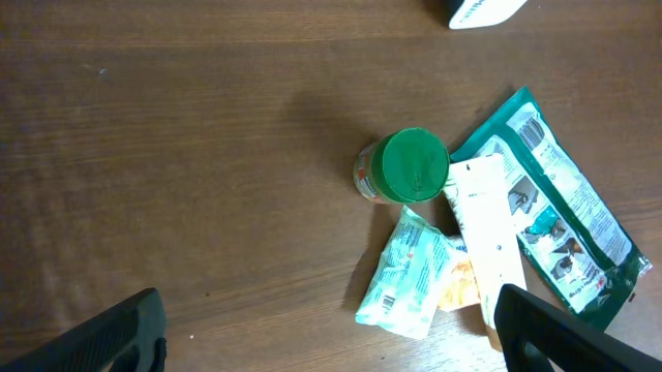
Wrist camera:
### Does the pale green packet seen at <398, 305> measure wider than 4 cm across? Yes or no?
yes

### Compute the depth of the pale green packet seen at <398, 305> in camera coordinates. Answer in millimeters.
341 mm

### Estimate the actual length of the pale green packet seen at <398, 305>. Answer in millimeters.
117 mm

